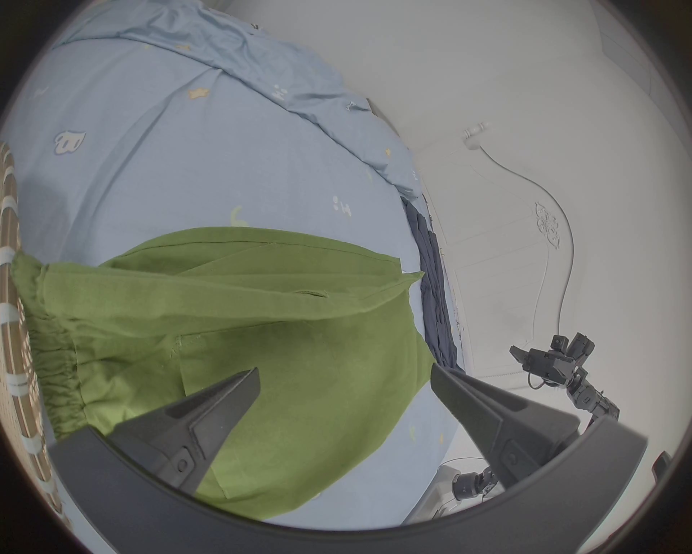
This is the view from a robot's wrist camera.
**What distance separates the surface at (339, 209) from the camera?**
32.1 centimetres.

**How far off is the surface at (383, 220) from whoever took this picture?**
45.3 centimetres.

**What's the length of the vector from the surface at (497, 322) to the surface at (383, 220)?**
72.1 centimetres.

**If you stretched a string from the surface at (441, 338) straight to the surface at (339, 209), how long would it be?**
47.2 centimetres.

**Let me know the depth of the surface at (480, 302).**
75.3 centimetres.

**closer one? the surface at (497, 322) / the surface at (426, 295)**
The surface at (426, 295).

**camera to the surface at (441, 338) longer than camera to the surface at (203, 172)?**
Yes.

